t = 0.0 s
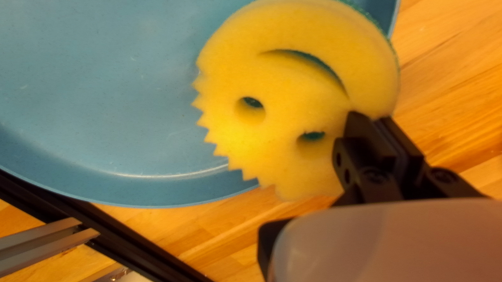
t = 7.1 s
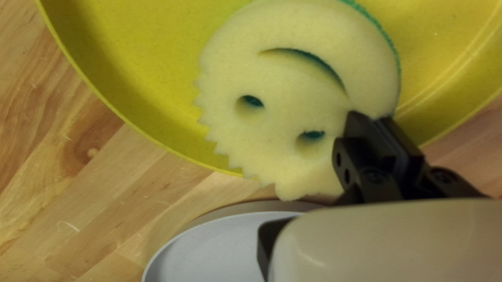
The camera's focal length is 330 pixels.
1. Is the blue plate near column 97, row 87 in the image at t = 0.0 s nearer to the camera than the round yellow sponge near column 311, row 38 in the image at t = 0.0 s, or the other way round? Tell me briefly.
The nearer one is the round yellow sponge.
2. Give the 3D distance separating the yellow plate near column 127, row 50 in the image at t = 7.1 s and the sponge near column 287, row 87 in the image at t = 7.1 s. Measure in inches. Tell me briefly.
It comes to 4.0 inches.
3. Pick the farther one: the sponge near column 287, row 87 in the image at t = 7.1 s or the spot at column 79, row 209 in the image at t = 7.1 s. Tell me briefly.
The spot at column 79, row 209 in the image at t = 7.1 s lies farther out.
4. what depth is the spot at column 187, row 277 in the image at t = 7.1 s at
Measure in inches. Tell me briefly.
I'd say 12.4 inches.
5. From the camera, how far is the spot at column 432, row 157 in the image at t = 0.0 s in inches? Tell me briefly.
Roughly 11.0 inches.
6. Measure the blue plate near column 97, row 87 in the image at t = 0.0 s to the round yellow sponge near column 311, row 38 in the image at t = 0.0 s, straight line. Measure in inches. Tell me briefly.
5.2 inches
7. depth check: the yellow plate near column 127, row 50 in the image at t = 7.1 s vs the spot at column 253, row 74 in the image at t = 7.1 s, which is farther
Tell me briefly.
That's the yellow plate near column 127, row 50 in the image at t = 7.1 s.
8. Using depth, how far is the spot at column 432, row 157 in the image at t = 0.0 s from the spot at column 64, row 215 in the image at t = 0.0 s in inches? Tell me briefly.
~11.5 inches
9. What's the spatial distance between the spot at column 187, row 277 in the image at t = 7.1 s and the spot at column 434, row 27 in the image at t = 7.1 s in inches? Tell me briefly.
Around 11.2 inches, point to point.
